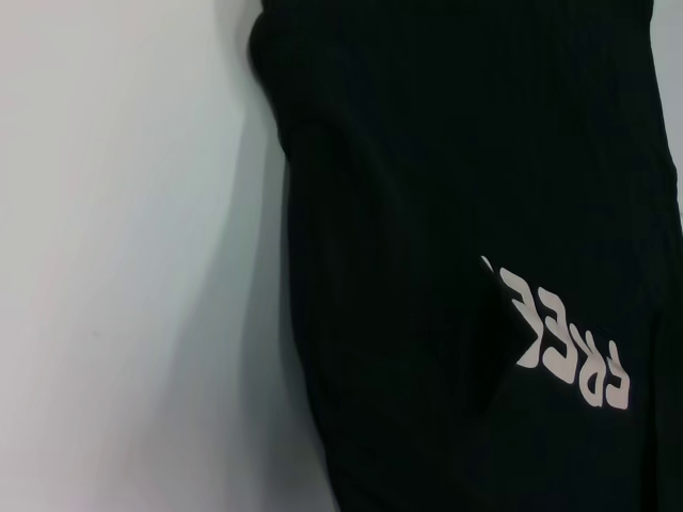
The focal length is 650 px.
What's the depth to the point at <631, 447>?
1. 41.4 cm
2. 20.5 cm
1. 41.4 cm
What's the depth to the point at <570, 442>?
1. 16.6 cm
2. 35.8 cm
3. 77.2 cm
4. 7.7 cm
2. 35.8 cm
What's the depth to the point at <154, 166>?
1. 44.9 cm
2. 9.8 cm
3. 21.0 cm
3. 21.0 cm
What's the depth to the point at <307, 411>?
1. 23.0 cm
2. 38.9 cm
1. 23.0 cm
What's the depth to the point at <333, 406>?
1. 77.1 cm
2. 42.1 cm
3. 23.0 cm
3. 23.0 cm
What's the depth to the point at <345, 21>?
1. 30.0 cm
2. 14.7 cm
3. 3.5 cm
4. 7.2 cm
1. 30.0 cm
